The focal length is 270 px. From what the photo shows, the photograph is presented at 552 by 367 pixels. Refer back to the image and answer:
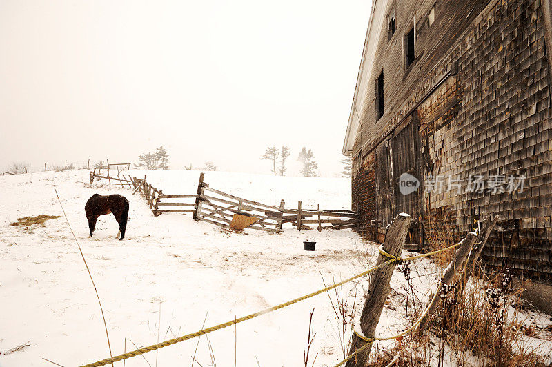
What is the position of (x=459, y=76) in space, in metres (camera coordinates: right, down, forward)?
(3.64, -2.13, 5.35)

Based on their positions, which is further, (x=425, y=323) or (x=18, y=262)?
(x=18, y=262)

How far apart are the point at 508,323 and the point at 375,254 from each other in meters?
4.34

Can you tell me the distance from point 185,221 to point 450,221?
10529mm

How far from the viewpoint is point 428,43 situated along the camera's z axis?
6832mm

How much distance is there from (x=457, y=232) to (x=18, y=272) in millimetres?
8082

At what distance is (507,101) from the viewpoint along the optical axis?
4082 millimetres

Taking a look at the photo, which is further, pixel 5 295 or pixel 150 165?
pixel 150 165

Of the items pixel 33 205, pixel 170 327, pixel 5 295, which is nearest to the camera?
pixel 170 327

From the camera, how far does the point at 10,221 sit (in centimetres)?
1201

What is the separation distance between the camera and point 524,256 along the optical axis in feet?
12.2

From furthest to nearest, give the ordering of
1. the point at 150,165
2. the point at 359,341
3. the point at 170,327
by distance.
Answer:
the point at 150,165 > the point at 170,327 > the point at 359,341

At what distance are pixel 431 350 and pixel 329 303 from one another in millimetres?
1574

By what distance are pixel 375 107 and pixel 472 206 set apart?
718cm

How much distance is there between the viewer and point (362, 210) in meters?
12.6

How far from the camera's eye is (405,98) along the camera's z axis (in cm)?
800

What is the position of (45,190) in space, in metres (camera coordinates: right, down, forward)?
(-17.72, 0.56, 20.72)

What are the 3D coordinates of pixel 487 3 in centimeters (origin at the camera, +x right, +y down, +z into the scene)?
(367, -312, 466)

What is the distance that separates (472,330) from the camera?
245 centimetres

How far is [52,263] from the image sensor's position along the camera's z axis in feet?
18.3

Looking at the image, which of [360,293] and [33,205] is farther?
[33,205]

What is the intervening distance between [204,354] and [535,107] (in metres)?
5.12

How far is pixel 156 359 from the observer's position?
2.55m
